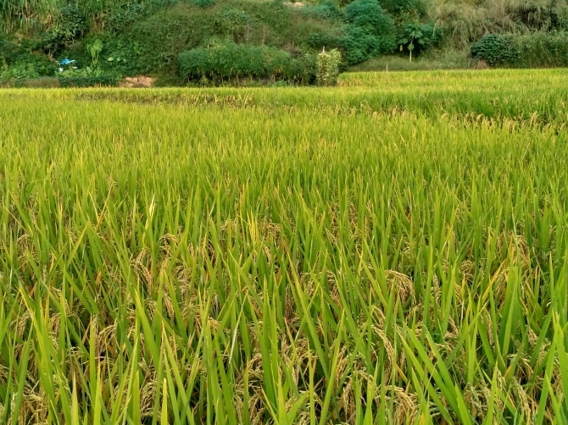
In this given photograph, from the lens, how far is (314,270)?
115 centimetres

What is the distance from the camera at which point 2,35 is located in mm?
15018

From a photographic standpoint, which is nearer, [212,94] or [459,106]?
[459,106]

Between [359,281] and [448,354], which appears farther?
[359,281]

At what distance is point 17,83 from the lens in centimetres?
1259

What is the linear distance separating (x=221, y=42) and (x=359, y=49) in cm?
583

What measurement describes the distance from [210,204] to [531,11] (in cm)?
2147

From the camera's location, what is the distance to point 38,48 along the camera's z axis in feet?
49.5

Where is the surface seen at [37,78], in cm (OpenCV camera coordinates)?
(-635, -347, 1325)

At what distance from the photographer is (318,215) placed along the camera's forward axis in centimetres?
158

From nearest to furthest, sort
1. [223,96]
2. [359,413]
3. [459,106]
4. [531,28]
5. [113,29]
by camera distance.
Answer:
1. [359,413]
2. [459,106]
3. [223,96]
4. [113,29]
5. [531,28]

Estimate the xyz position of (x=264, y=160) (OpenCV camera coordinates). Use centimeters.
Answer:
(-9, -23, 228)

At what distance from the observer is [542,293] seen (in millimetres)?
1239

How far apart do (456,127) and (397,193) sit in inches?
85.4

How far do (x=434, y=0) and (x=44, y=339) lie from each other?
2293 centimetres

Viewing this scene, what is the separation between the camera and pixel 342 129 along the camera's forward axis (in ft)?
11.3

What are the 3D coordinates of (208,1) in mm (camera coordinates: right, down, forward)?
(-2361, -6589, 15965)

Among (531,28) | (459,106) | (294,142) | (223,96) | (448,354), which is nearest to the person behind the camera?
(448,354)

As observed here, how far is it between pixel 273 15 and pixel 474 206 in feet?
53.5

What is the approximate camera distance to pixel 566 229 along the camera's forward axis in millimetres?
1384

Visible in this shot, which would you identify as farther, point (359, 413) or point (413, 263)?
point (413, 263)

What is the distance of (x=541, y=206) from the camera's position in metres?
1.82

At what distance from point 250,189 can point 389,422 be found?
1329 millimetres
